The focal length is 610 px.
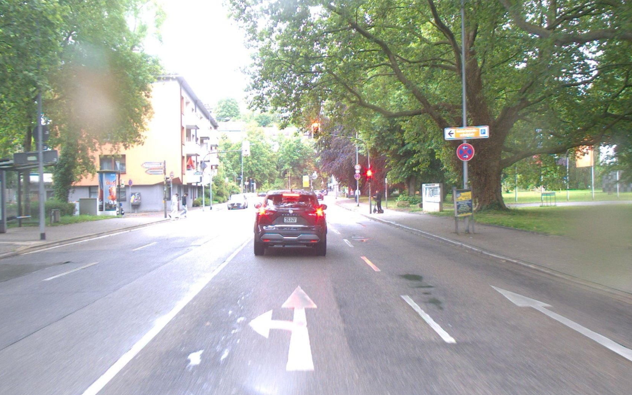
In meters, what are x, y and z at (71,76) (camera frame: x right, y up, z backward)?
(-11.52, 5.45, -28.72)

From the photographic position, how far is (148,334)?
6.82 metres

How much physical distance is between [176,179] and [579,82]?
3664 centimetres

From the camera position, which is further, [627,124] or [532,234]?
[627,124]

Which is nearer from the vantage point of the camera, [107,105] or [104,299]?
[104,299]

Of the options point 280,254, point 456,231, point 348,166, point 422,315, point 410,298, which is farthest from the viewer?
point 348,166

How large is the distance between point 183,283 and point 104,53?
61.4ft

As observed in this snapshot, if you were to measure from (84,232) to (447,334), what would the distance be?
69.8ft

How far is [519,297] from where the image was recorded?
926 cm

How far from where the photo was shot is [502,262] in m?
14.1

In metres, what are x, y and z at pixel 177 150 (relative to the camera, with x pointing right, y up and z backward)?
(-12.69, 4.13, -56.02)

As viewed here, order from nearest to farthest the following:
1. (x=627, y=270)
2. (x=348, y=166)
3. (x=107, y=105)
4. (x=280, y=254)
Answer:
(x=627, y=270) < (x=280, y=254) < (x=107, y=105) < (x=348, y=166)

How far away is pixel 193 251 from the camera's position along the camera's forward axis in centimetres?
1676

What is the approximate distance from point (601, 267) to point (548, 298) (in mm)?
3684

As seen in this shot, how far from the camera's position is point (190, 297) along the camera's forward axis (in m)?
9.14

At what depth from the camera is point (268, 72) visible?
32149mm

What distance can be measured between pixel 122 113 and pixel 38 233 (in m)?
6.16

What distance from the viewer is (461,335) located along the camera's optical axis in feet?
22.1

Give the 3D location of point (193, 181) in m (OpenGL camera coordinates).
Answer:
(-12.43, 1.54, -61.75)

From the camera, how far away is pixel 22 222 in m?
28.5

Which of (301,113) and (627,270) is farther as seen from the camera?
(301,113)

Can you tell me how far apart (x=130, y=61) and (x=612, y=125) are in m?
22.8

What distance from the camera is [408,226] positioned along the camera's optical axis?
2783 cm
